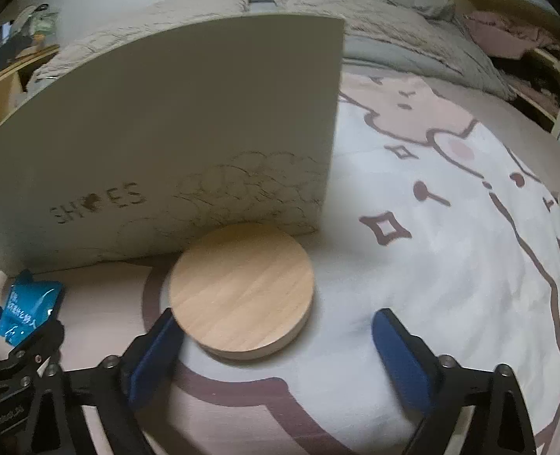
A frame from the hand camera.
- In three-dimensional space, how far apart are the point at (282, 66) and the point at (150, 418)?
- 5.8 in
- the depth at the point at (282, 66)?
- 2.7 in
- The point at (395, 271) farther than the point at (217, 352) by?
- 1.2 in
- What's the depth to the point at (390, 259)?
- 4.8 in
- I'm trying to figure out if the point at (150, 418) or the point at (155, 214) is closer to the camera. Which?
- the point at (150, 418)
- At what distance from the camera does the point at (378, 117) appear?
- 10.1 in
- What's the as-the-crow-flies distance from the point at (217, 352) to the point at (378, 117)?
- 11.5 in
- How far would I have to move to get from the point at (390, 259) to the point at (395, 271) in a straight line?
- 0.3 in
